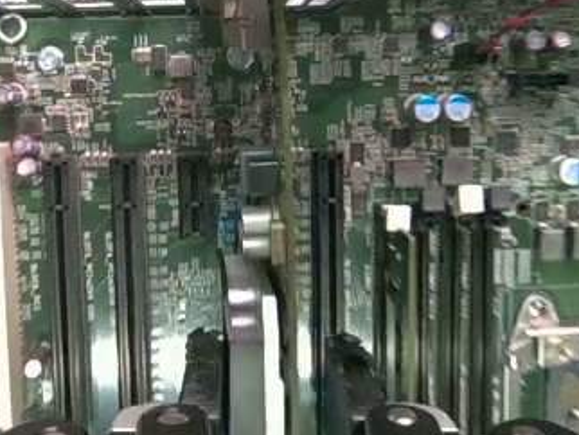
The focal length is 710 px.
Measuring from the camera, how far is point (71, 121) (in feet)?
0.698

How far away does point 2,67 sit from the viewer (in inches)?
8.18

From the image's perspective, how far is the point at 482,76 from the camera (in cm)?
22.1

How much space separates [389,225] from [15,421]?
0.421 feet

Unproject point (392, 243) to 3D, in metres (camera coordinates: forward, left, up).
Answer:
(0.218, -0.031, -0.007)

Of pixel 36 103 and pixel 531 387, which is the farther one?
pixel 531 387

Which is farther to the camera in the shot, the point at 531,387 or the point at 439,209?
the point at 531,387

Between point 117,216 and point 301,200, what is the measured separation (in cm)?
5.7

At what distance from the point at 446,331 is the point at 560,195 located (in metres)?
0.056

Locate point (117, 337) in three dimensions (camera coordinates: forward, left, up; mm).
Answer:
(225, 54, -37)

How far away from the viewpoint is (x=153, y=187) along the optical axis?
0.717ft

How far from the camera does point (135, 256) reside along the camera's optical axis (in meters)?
0.221

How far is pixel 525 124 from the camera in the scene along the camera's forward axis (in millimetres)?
225

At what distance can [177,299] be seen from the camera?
225mm

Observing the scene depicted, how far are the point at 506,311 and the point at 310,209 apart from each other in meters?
0.072

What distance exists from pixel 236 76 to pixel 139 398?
0.106m

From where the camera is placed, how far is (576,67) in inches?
8.79

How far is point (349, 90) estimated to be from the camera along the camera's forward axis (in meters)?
0.218

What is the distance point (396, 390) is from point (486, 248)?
53 millimetres

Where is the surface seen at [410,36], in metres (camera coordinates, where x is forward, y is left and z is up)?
(0.217, -0.037, 0.056)
